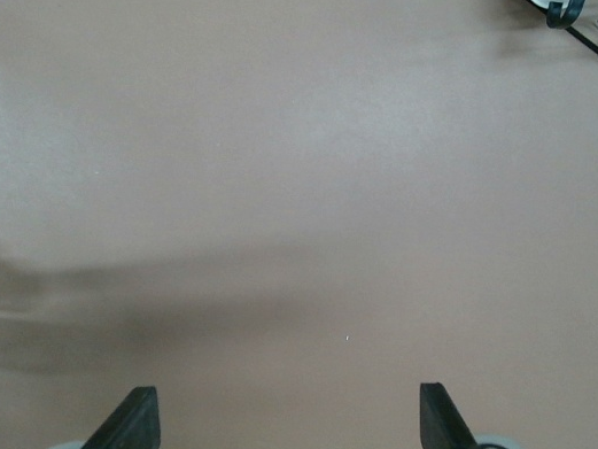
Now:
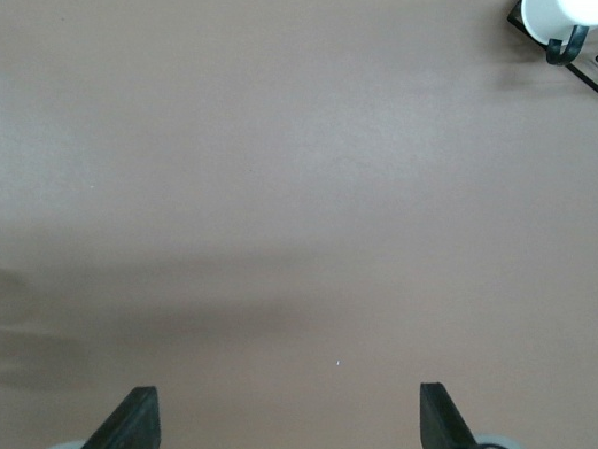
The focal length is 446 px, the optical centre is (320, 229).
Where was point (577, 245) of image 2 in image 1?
[584, 212]
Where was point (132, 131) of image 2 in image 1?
[134, 115]
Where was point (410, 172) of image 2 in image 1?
[412, 145]
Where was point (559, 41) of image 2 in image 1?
[559, 4]
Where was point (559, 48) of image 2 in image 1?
[559, 11]
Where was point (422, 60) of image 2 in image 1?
[421, 31]
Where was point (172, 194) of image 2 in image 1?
[176, 177]
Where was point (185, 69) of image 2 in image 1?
[183, 51]
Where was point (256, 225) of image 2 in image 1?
[261, 205]
